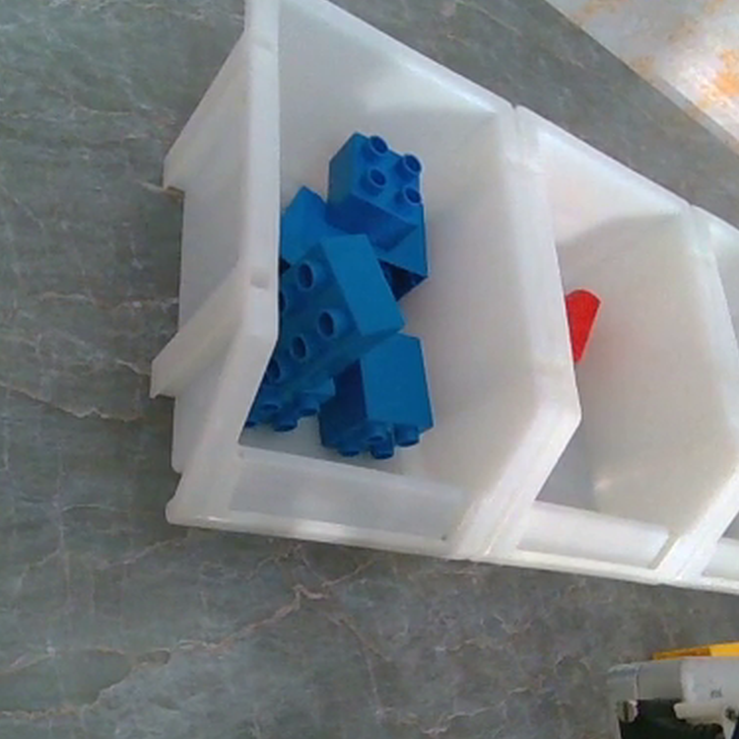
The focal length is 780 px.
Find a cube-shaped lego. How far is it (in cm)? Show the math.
Pixel: (373, 182)
Opposite edges: (375, 136), (375, 243)
Size in pixels = 243 - 136 = 107 px
Actual size ≈ 4.0 cm
Depth = focal length × actual size / size in pixels = 780 × 4.0 / 107 = 29.2 cm
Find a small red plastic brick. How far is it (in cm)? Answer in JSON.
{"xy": [584, 302], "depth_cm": 38.0}
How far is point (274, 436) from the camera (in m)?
0.293
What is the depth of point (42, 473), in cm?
24.3
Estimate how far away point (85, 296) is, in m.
0.271
